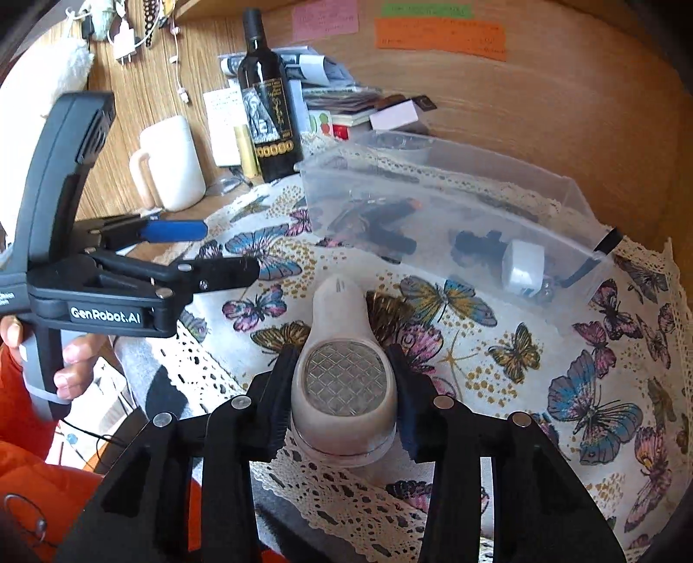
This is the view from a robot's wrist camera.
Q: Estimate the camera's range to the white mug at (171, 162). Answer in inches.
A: 12.2 inches
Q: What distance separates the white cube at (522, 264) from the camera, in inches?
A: 6.0 inches
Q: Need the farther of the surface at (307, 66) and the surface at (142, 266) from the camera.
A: the surface at (307, 66)
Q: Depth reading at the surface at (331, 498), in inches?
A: 4.0 inches
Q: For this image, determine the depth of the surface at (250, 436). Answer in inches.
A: 2.6 inches
